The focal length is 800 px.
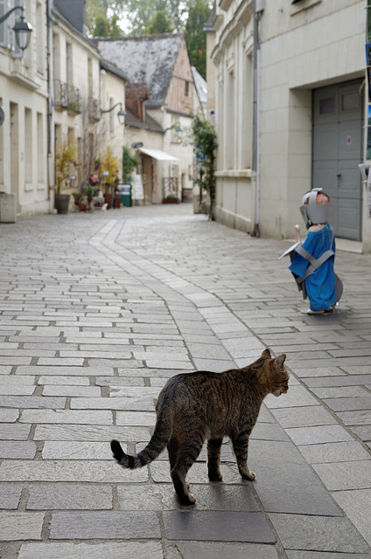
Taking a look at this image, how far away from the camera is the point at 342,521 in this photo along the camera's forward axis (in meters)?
3.11

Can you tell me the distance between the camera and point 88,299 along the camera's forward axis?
8484 mm

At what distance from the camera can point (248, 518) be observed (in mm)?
3107

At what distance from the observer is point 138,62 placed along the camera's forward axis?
5366 centimetres

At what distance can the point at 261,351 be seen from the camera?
20.0 feet

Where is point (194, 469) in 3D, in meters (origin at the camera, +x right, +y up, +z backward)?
(0.04, -0.87, -3.67)

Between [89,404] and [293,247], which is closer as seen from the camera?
[89,404]

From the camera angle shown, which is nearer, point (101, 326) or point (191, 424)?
point (191, 424)

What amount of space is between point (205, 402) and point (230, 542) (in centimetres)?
59

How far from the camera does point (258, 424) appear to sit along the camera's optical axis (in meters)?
4.35

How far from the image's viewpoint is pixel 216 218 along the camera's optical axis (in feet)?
81.2

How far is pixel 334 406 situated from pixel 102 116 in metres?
35.4

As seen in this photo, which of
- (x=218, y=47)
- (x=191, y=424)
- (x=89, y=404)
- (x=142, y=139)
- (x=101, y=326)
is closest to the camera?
(x=191, y=424)

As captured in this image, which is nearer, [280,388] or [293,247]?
[280,388]

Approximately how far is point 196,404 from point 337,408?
5.31 feet

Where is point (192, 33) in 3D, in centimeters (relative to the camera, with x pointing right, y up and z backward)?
(60, 1987, -6462)

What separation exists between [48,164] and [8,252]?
54.6 ft

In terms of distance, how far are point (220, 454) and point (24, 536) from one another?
1.23 metres

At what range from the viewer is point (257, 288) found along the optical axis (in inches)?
368

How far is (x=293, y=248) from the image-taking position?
7582 millimetres

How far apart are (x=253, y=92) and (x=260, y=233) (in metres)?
3.21

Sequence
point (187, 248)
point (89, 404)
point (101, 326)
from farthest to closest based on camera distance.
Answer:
point (187, 248) → point (101, 326) → point (89, 404)

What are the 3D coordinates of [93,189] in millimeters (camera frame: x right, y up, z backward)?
(-3712, 3607, -32219)
